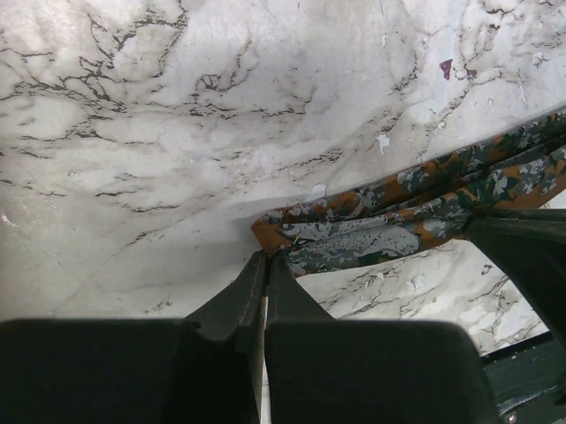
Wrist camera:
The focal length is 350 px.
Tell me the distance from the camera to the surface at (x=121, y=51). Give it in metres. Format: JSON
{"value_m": 0.114}
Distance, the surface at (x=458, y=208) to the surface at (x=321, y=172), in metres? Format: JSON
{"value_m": 0.069}
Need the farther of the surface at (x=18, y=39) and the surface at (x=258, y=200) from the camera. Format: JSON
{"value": "surface at (x=258, y=200)"}
